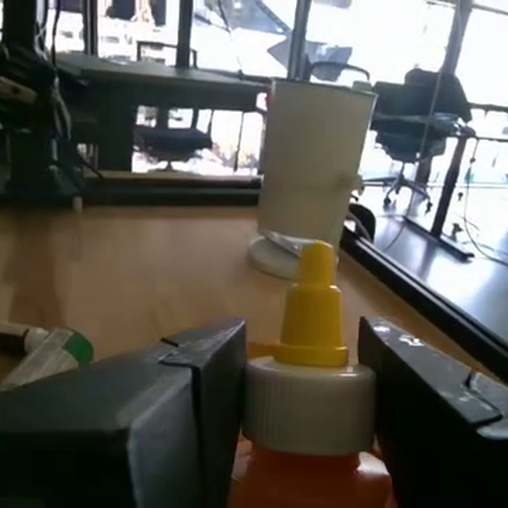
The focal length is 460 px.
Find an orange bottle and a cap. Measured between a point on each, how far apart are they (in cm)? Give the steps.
Orange bottle: pixel (305, 466), depth: about 8.3 cm
Cap: pixel (308, 392), depth: about 8.2 cm
Gap in the image plane: about 1.4 cm
Depth gap = 8.3 - 8.2 = 0.1 cm
Distance = sqrt(gap in the image plane^2 + depth gap^2) = sqrt(1.4^2 + 0.1^2) = 1.4 cm
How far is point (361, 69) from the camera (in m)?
3.208
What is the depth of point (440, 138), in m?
3.058
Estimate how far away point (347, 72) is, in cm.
319.9
